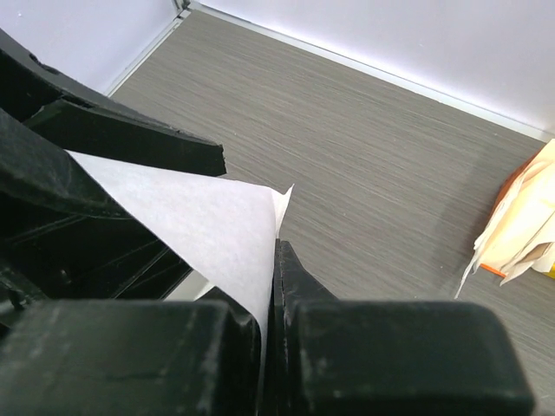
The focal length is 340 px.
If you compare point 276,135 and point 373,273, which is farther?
point 276,135

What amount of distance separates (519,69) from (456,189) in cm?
19.6

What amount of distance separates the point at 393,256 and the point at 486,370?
1.580 ft

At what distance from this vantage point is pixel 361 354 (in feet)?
0.10

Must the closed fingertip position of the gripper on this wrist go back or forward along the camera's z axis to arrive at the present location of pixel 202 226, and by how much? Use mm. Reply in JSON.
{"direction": "back", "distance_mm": 44}

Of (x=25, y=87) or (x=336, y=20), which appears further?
(x=336, y=20)

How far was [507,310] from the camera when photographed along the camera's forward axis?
0.44 meters

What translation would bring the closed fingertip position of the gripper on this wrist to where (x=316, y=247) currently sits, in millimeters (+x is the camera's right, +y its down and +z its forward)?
(58, 41, 355)

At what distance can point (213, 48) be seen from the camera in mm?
693

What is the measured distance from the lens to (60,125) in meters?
0.11

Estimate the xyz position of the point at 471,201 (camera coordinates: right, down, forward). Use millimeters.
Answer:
(288, -9, 505)

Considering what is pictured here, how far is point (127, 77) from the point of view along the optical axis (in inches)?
27.19

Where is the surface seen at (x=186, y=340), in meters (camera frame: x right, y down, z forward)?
(-0.009, 0.012, 0.032)

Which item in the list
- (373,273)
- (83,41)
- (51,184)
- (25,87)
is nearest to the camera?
(51,184)

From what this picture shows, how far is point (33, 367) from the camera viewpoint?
0.03 meters

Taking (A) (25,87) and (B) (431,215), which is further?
(B) (431,215)

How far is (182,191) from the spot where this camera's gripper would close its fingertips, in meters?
0.05

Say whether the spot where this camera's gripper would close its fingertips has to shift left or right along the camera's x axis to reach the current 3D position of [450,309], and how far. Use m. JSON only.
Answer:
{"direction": "right", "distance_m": 0.020}

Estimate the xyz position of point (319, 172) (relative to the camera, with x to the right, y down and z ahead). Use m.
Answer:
(0.066, -0.056, 0.552)

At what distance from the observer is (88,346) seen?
0.103 ft

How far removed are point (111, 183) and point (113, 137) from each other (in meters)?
0.04

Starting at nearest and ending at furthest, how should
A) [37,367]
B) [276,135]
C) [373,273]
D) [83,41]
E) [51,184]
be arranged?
[37,367], [51,184], [373,273], [276,135], [83,41]

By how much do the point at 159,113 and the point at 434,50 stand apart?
494mm

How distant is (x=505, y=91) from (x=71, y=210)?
0.64m

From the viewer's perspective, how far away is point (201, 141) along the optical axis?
15.4cm

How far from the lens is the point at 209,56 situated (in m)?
0.69

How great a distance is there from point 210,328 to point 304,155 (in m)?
0.55
